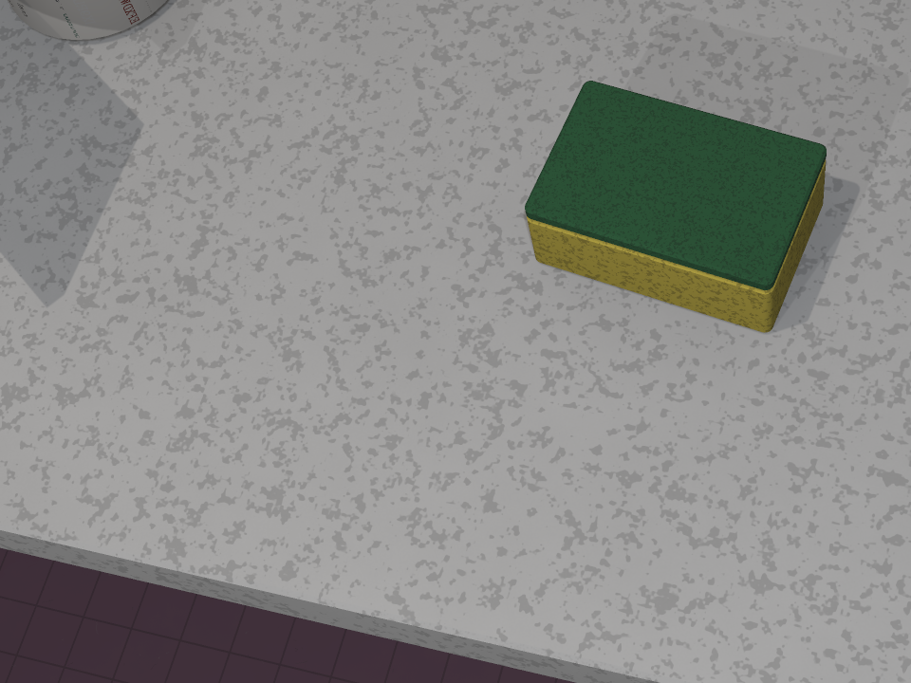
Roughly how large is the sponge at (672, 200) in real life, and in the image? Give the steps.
Real size: about 10.3 cm
Edge pixels: (547, 161), (806, 242)
Size in the image = sqrt((806 - 547)^2 + (242 - 161)^2) = 271 px
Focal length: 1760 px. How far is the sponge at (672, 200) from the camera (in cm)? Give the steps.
Distance from the camera = focal length * real size / size in the image = 1760 * 10.3 / 271 = 66.9 cm
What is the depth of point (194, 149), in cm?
74.5
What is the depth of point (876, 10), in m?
0.725
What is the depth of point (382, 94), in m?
0.743
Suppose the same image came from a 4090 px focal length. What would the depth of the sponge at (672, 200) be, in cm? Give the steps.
Distance from the camera = focal length * real size / size in the image = 4090 * 10.3 / 271 = 155.5 cm
